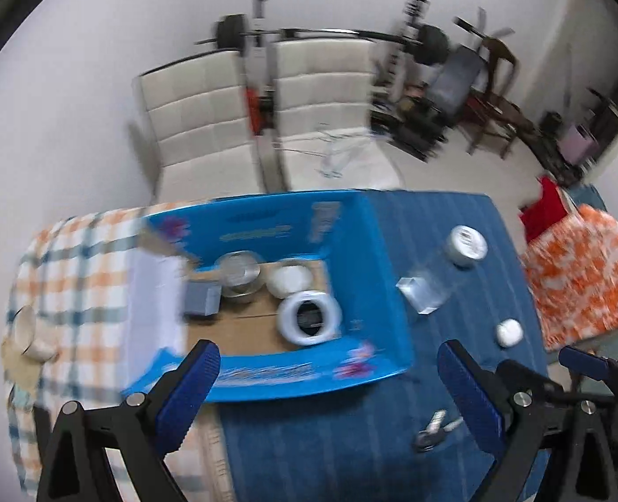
I want to know how far the blue cloth at pixel (326, 448) is from the camera.
Roughly 30.4 centimeters.

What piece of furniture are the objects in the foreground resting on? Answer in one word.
Table

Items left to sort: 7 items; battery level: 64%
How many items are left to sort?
There are 7 items left to sort.

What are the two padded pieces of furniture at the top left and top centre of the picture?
White chairs

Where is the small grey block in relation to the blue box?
The small grey block is inside the blue box.

